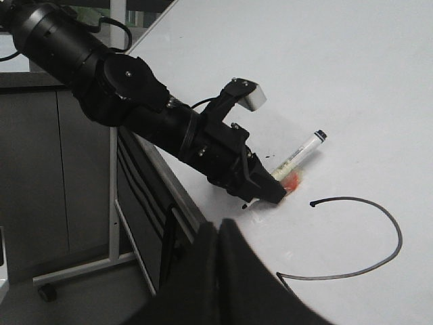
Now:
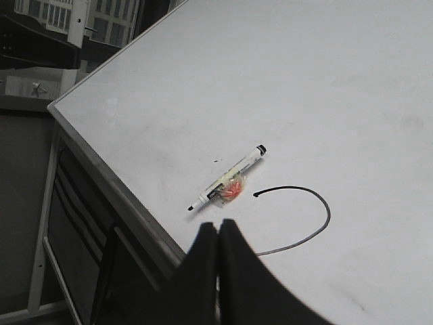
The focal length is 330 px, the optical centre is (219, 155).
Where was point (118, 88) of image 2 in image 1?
[165, 59]
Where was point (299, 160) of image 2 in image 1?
[365, 163]
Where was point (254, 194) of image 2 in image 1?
[310, 203]
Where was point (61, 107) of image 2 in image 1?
hidden
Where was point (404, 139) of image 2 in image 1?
out of view
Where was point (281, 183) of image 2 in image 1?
[343, 192]
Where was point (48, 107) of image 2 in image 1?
hidden
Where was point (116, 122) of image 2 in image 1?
hidden
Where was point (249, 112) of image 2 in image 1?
[306, 95]
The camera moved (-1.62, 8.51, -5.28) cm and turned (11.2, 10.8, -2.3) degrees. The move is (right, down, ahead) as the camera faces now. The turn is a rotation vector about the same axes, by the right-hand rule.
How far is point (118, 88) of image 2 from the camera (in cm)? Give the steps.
Match in image 1: (165, 59)
Lens distortion: small
With the camera's turn undone = (165, 59) rotated by (-11.2, -10.8, 2.3) degrees = (104, 120)
Shift in y = 120 - 88 = 32 px
Pixels from centre = 120 - 155 = -35 px
Depth = (focal length · move down - pixels from centre · move ahead) / shift = (330 · 8.51 - (-35) · (-5.28)) / 32 = (2808.3 - 184.8) / 32 = 2623.5 / 32 = 82.0 cm
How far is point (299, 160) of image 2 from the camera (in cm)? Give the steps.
Match in image 1: (365, 163)
Lens distortion: small
With the camera's turn undone = (365, 163) rotated by (-11.2, -10.8, 2.3) degrees = (296, 231)
Shift in y = 231 - 160 = 71 px
Pixels from centre = 231 - 155 = 76 px
Depth = (focal length · move down - pixels from centre · move ahead) / shift = (330 · 8.51 - 76 · (-5.28)) / 71 = (2808.3 - (-401.28)) / 71 = 3209.58 / 71 = 45.2 cm
